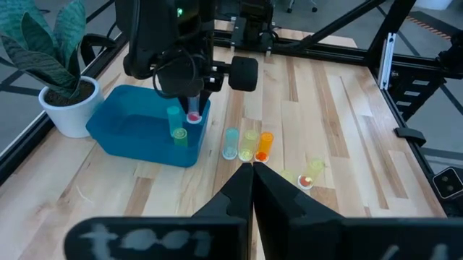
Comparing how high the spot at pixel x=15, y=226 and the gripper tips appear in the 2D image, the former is lower.
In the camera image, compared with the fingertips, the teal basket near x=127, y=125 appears higher.
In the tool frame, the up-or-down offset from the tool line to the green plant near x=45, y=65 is 33 millimetres up.
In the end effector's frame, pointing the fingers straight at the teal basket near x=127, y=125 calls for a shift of 219 millimetres left and 89 millimetres down.
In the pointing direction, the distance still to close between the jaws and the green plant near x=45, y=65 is 231 millimetres.
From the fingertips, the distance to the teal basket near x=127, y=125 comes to 414 millimetres.
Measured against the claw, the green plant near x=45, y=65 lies left.
